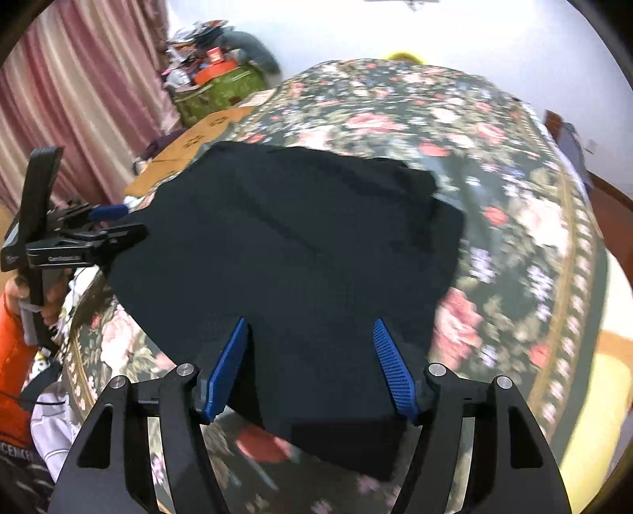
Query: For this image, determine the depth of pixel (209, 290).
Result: Close to 14.5 cm.
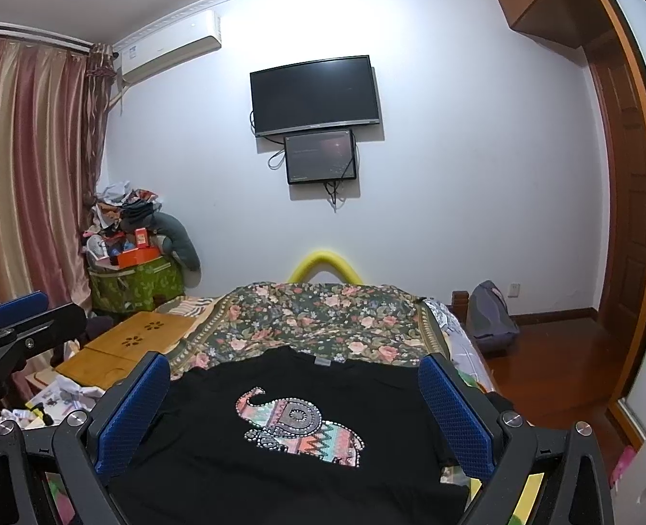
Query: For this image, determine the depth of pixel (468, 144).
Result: Close to 152.9 cm.
